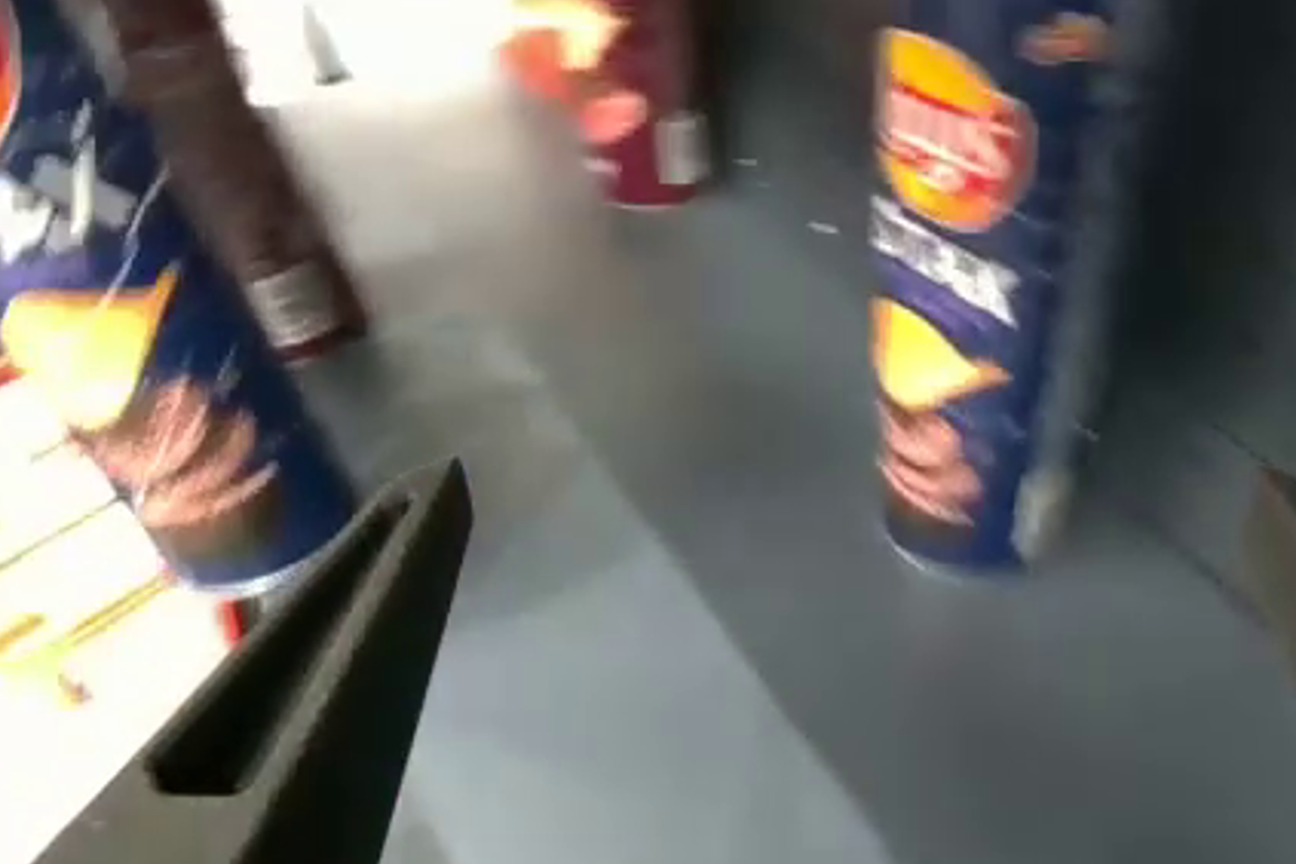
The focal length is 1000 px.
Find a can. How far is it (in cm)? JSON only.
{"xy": [1021, 56], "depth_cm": 22.7}
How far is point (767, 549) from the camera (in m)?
0.376
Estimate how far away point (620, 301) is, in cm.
47.7
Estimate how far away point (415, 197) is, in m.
0.547
